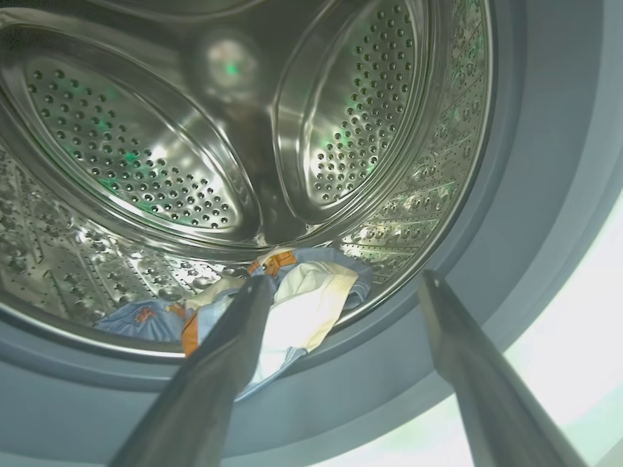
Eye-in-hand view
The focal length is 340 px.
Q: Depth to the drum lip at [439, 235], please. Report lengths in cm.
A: ~21.9cm.
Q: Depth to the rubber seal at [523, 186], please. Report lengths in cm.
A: ~14.1cm.
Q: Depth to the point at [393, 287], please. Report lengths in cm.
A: ~23.6cm.
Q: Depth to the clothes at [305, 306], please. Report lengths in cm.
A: ~25.7cm.
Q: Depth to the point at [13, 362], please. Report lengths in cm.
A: ~19.3cm.
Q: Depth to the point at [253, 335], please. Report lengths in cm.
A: ~9.0cm.
